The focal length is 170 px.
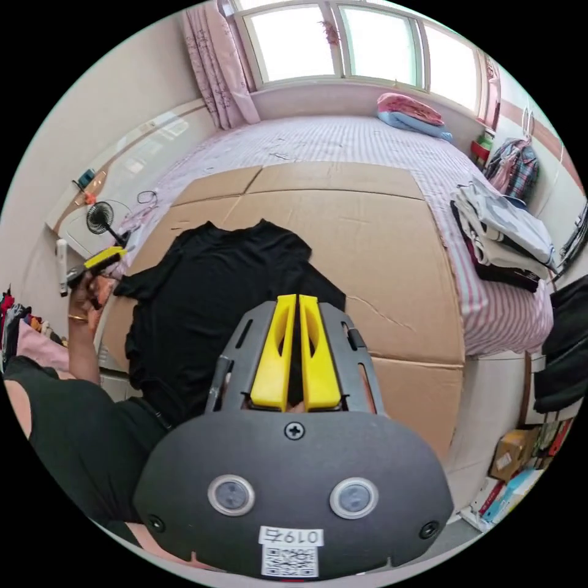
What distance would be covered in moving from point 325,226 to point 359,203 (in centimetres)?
14.6

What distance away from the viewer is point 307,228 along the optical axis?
1.342ft

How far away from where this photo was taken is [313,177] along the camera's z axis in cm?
51.9

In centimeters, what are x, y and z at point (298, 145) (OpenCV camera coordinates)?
(1.4, -86.7, 75.4)

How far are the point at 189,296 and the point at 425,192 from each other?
819mm

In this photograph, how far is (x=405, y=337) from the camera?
26.0cm

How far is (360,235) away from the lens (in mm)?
374

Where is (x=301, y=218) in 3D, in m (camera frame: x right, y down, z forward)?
(0.013, -0.209, 0.429)

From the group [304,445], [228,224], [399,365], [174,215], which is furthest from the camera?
[174,215]

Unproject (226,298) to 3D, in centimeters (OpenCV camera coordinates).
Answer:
(-14.8, 0.1, 35.2)

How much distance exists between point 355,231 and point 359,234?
13 millimetres

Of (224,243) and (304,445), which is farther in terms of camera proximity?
(224,243)

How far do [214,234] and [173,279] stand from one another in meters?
0.18

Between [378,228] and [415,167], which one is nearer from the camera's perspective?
[378,228]

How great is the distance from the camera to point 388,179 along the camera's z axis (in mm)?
470

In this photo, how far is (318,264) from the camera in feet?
1.17

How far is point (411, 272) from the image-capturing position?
0.31 m

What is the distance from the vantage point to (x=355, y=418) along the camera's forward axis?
0.05 meters

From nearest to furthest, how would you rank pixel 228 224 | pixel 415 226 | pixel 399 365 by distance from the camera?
pixel 399 365, pixel 415 226, pixel 228 224

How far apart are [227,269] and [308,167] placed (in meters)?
0.52

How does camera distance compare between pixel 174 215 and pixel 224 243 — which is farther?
pixel 174 215

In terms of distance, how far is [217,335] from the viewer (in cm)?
32.0

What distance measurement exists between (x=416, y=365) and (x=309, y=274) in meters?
0.26
